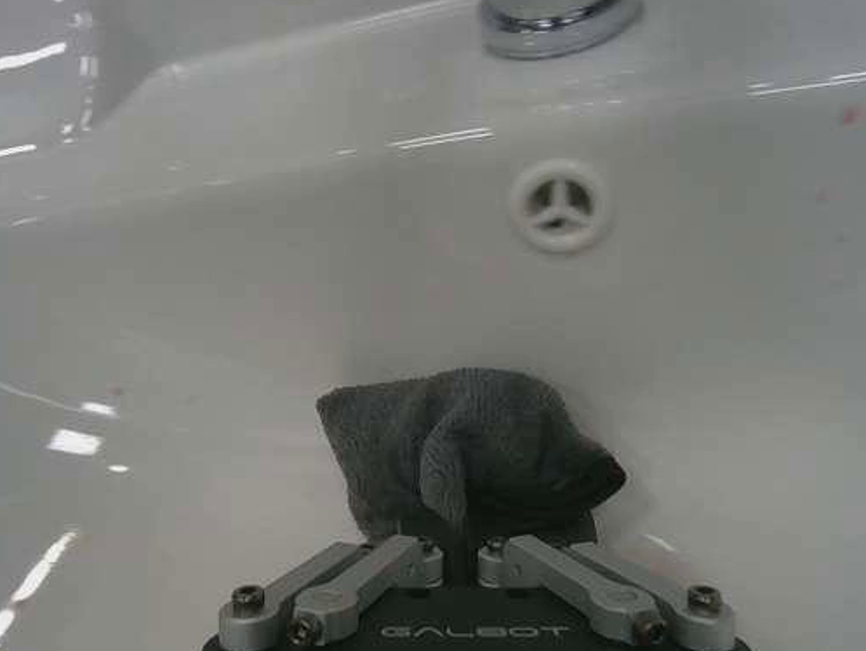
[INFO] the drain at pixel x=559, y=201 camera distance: 187 millimeters
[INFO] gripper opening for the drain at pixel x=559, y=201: 27 millimeters
